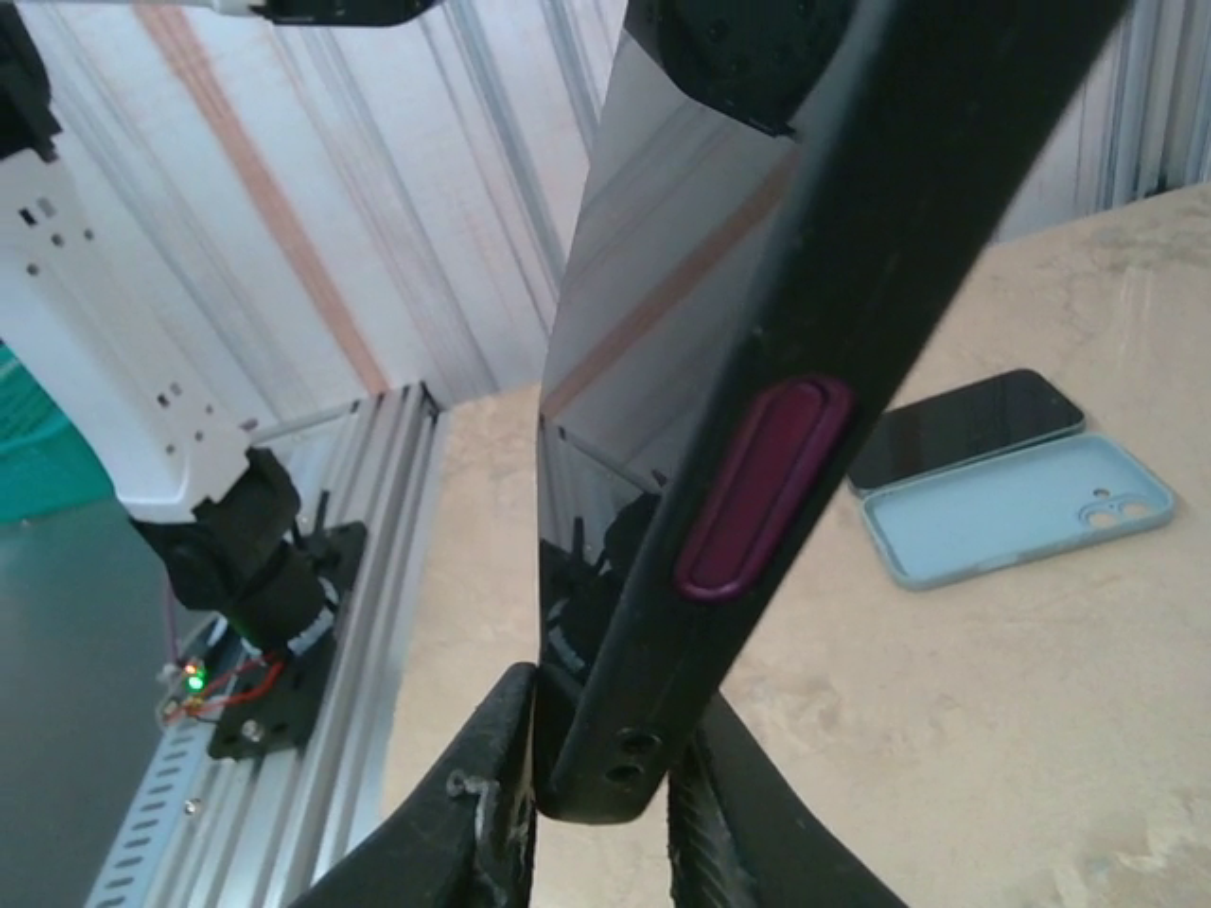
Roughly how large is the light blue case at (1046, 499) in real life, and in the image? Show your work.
Real size ~ 15.5 cm
Edges: (877, 546), (1149, 472)
Apparent size = sqrt((1149 - 877)**2 + (546 - 472)**2) = 282 px
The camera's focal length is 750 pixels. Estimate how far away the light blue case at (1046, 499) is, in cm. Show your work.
Depth = focal length * real size / apparent size = 750 * 15.5 / 282 = 41.2 cm
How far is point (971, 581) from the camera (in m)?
0.40
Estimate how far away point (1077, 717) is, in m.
0.33
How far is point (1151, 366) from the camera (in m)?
0.49
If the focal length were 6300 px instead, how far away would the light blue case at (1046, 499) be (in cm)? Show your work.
Depth = focal length * real size / apparent size = 6300 * 15.5 / 282 = 346.3 cm
